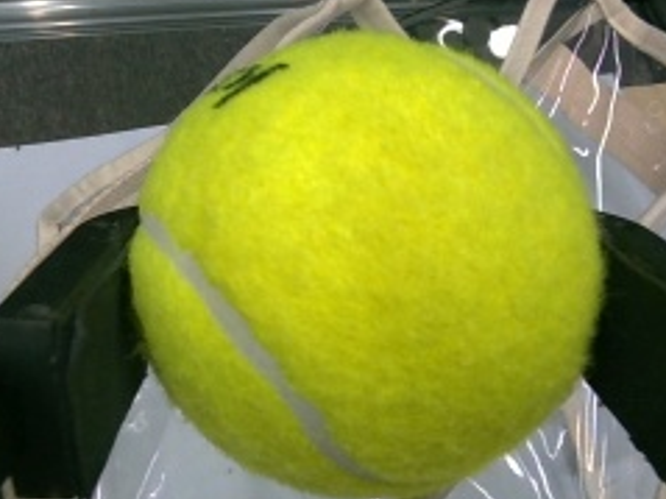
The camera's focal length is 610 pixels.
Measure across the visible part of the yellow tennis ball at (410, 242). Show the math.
Real size ≈ 5.9 cm
Endpoints: (161, 376), (569, 158)
Apparent size = sqrt((569 - 161)^2 + (376 - 158)^2) = 463 px
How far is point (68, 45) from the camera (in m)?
1.183
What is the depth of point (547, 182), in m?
0.073
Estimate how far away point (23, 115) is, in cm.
110.7
